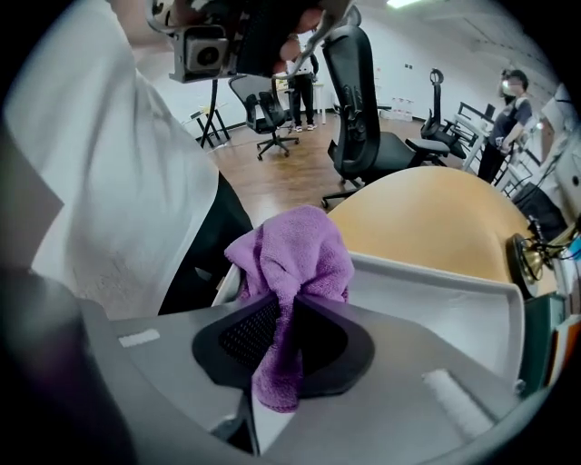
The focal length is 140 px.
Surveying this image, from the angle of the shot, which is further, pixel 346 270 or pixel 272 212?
pixel 272 212

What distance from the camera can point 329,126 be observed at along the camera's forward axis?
1.938 meters

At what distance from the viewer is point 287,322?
9.7 centimetres

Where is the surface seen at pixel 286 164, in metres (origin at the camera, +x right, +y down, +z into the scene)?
(-0.041, -0.764, 1.546)

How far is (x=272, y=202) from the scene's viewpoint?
1.279 metres

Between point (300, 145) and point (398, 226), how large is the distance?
1.953 m

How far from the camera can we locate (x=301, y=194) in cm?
125.9

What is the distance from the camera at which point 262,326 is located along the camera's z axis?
0.084 meters

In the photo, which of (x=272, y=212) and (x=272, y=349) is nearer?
(x=272, y=349)

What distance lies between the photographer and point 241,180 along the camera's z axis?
1.554m

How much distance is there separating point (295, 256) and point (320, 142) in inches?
80.90

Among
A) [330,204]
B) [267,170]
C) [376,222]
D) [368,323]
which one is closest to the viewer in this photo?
[368,323]

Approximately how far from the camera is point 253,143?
202.6cm

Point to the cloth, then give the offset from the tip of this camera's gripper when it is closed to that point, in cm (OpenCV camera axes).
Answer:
(292,251), offset (0.9, -3.5, 0.2)

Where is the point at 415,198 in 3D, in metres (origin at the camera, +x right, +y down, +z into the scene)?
(0.182, -0.044, 0.156)

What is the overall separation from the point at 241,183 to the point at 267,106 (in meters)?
0.906

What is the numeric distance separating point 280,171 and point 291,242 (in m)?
1.544

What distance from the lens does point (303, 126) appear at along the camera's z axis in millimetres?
2038
